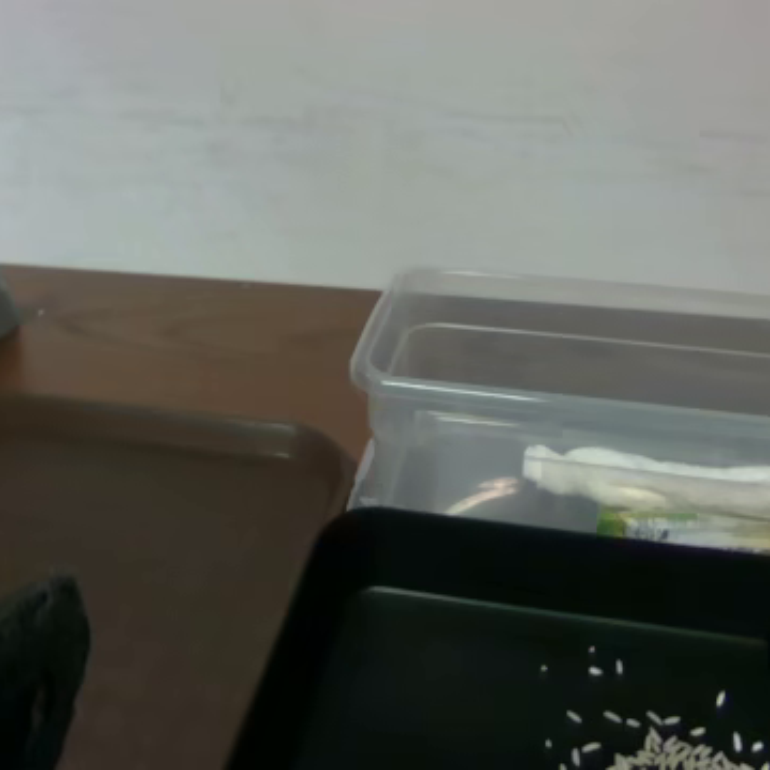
Camera view: the black tray near [448, 602] left or right of the gripper?
Answer: From what I can see, right.
Give the depth of the black tray near [448, 602] relative to the camera. [millimetres]
Answer: 316 mm or so.
